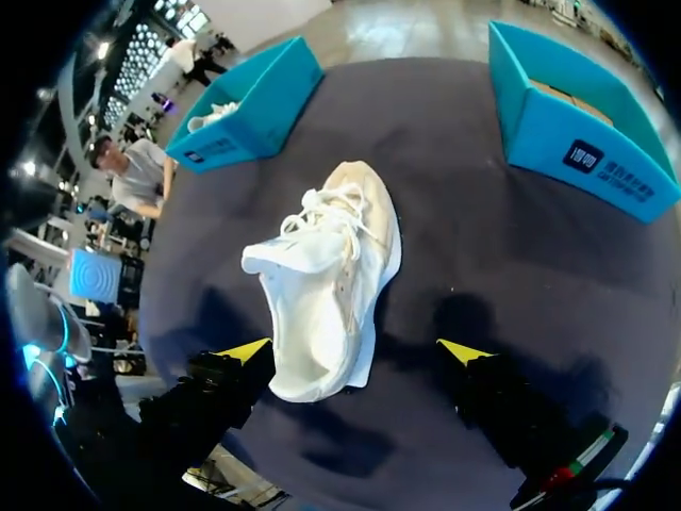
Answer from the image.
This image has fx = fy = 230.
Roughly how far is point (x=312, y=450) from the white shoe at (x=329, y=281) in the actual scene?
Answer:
291 millimetres
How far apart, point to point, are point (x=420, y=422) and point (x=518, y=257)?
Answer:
238 millimetres
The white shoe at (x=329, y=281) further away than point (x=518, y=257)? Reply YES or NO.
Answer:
NO
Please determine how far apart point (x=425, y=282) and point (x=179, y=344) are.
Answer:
566 millimetres
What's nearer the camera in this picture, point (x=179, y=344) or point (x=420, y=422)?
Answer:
point (x=420, y=422)
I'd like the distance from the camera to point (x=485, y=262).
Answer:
238 millimetres
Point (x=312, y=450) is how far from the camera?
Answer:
249 millimetres
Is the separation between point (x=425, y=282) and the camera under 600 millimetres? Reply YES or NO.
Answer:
YES
